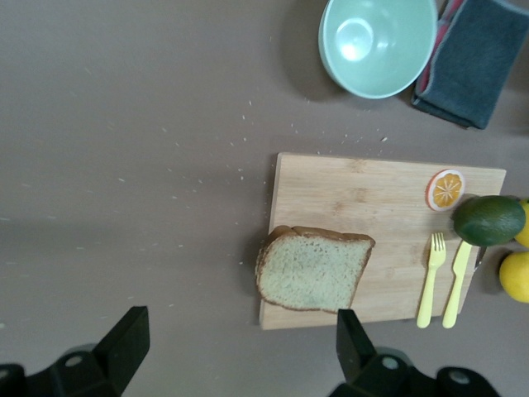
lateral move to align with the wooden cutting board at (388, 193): Right 17.1 centimeters
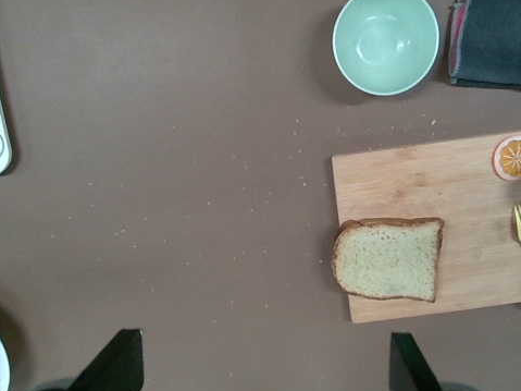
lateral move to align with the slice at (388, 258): Right 13.4 centimeters
